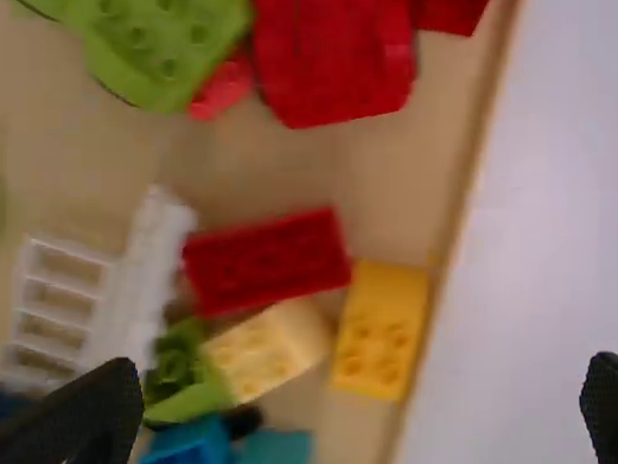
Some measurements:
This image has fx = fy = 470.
How big is the gap between the gripper tips and the pale yellow block seen at 269,349?
A. 6.3 centimeters
B. 19.1 centimeters
C. 10.9 centimeters
=> C. 10.9 centimeters
